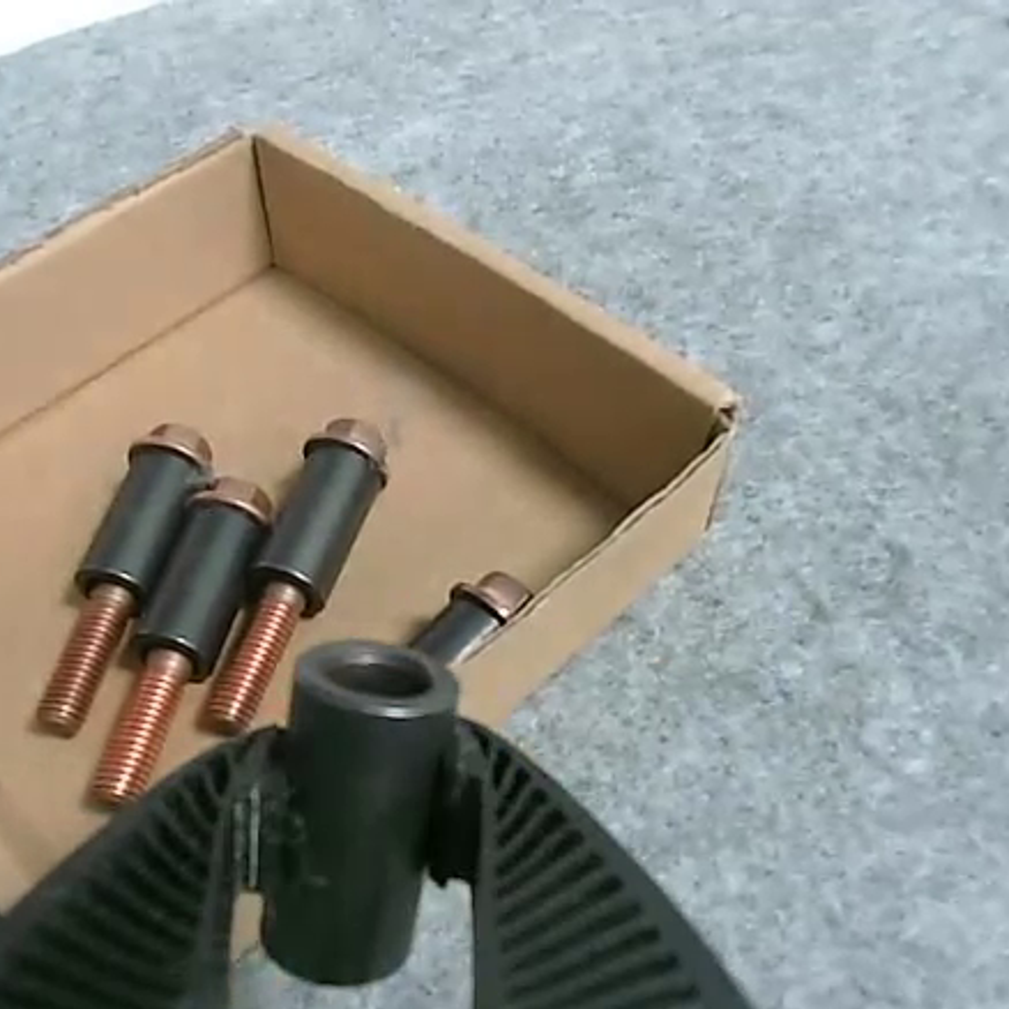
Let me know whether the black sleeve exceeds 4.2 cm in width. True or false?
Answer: false
